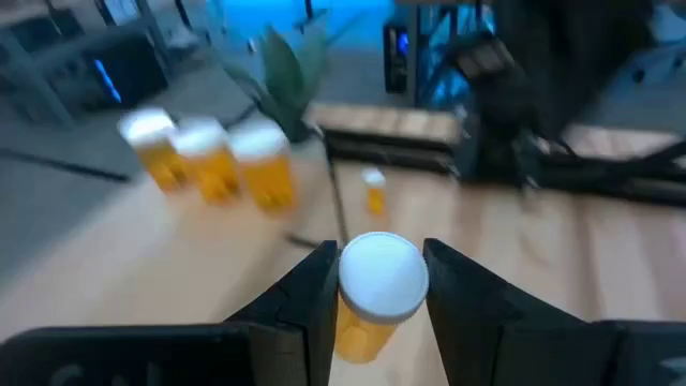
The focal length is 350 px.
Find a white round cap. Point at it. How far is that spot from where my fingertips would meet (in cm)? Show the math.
Where the fingertips would meet: pixel (378, 257), depth ≈ 11.0 cm
White round cap: pixel (146, 124), depth ≈ 32.8 cm
Forward = object depth - fingertip depth = 32.8 - 11.0 = 21.8 cm
Right of the fingertips ≈ -20.0 cm
Down from the fingertips ≈ -8.7 cm
Total distance = sqrt(forward^2 + right^2 + down^2) = sqrt(21.8^2 + (-20.0)^2 + (-8.7)^2) = 30.8 cm
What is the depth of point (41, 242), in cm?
183.9
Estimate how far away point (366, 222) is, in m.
0.498
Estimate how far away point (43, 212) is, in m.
2.037
